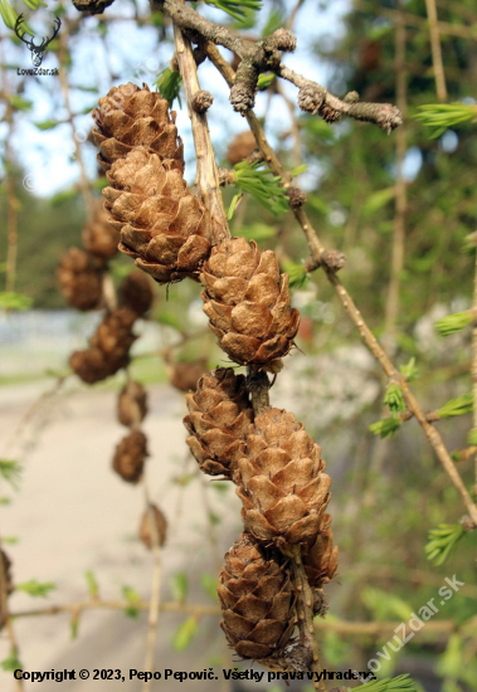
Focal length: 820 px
**In the real world, how wide is the brown pine cone located at (x=282, y=481), in inches?**
0.8 inches

**Length of the cluster of cone located at (x=224, y=396) (longest side), in inches?**
5.4 inches

**Give me the depth of the brown pine cone located at (x=282, y=481). Measure in inches.**
7.2 inches

**How far apart are the brown pine cone located at (x=282, y=481) and the cluster of cone located at (x=224, y=396) in real space, point to point, in inches?**
1.2 inches

